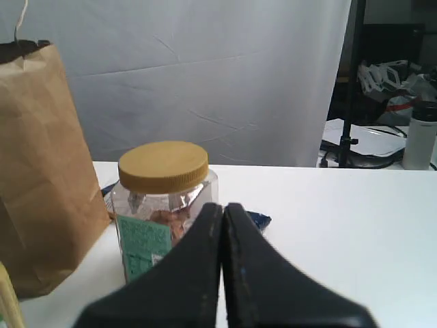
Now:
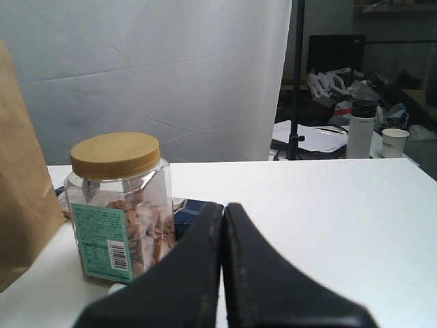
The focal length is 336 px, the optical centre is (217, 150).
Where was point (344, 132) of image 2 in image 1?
[401, 135]
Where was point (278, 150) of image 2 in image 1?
[327, 152]
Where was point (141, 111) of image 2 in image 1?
[186, 106]
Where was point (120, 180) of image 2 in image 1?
[167, 195]
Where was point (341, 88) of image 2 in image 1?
[395, 82]
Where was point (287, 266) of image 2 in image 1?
on the gripper
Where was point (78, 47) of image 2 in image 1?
[128, 41]
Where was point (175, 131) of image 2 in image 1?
[219, 128]
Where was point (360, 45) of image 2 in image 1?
[419, 35]
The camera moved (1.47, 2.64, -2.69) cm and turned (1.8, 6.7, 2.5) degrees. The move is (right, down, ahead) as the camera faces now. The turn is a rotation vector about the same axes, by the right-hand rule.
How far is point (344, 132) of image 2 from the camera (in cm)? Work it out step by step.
Same point in image 1: (401, 135)
Lens distortion: small
Without the rotation = (401, 135) rotated by (-1.8, -6.7, -2.5) degrees = (352, 139)
Shift in x = 352 - 344 = 8 px, too small to triangulate
Depth ~ 120.3 cm
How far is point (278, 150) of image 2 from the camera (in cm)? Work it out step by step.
Same point in image 1: (327, 152)
Lens distortion: small
Without the rotation = (327, 152) rotated by (-1.8, -6.7, -2.5) degrees = (285, 159)
Shift in y = 159 - 150 = 9 px, too small to triangulate
Depth ~ 108.3 cm
